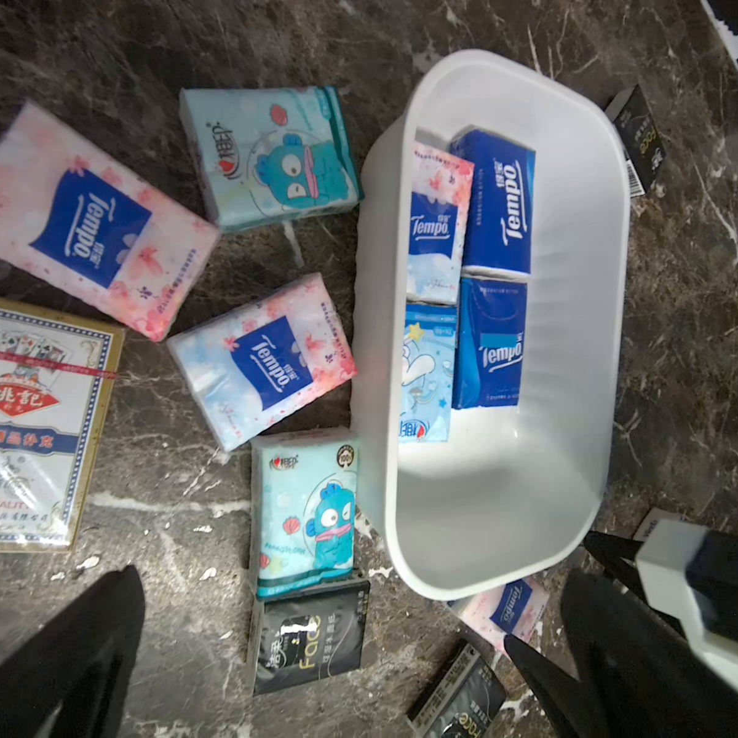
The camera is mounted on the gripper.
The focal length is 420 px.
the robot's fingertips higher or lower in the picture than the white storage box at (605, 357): lower
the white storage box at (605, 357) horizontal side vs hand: right
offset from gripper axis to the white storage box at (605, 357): right by 15.2 centimetres / down by 2.8 centimetres
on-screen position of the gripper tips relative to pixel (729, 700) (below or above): above
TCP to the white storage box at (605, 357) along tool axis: 16.8 centimetres
